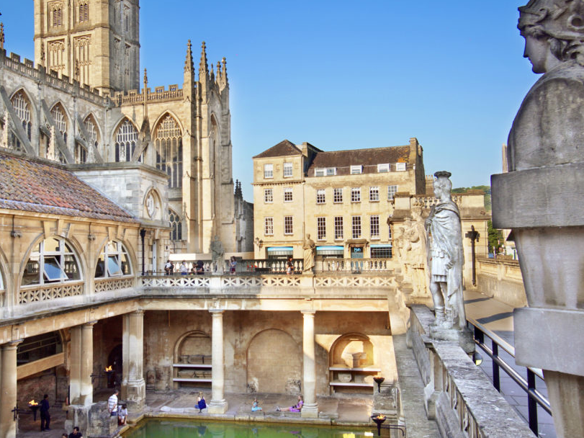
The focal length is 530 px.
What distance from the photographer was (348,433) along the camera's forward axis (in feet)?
70.2

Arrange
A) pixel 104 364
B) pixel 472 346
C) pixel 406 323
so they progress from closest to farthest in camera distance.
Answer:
1. pixel 472 346
2. pixel 406 323
3. pixel 104 364

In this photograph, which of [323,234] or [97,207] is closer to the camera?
[97,207]

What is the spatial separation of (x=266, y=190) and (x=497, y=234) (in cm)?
2404

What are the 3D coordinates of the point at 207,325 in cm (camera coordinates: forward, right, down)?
(2639, -425, 531)

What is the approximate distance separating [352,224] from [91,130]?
24.3m

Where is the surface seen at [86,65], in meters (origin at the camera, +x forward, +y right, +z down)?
(53.13, -20.89, -15.58)

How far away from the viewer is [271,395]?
84.3ft

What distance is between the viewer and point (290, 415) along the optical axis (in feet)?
74.0

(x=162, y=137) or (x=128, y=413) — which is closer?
(x=128, y=413)

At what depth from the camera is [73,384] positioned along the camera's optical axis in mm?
19197

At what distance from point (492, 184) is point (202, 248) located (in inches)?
1727

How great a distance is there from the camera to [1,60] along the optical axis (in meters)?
35.6

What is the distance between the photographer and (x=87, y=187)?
22.5m

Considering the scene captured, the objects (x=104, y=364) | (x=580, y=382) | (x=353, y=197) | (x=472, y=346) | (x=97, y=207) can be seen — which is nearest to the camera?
(x=580, y=382)

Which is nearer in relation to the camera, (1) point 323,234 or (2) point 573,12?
(2) point 573,12

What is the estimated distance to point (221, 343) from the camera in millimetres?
23109

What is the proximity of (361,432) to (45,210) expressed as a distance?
14584mm

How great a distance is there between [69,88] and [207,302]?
2829 centimetres

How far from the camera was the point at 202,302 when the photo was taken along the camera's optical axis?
23064 millimetres

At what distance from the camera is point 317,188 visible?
46734 mm

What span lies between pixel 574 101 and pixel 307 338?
68.0 ft

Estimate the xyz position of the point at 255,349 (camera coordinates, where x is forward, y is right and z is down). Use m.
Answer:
(26.30, -1.79, 6.47)
